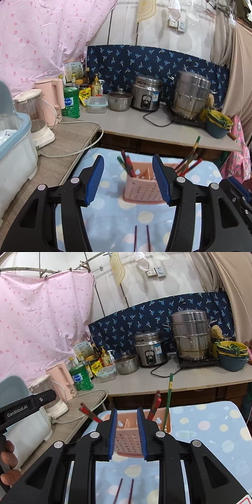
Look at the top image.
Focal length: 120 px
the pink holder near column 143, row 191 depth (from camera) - 30 cm
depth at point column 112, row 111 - 86 cm
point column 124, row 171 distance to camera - 46 cm
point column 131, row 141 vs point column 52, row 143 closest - point column 52, row 143
